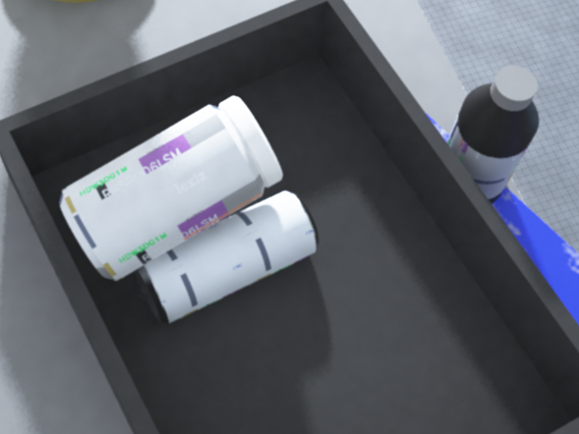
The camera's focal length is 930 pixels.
Of the two, point column 56, row 58 and the bottle seen at column 496, row 129, the farther is point column 56, row 58.
The straight-line distance between the can seen at column 228, row 256 and the jar seen at column 170, row 188 is 79 mm.
The Euclidean distance from the bottle seen at column 496, row 129 to point column 16, row 107 measures 398 mm.
The distance between the camera and the jar seen at column 170, row 188 comes out to 626 mm.
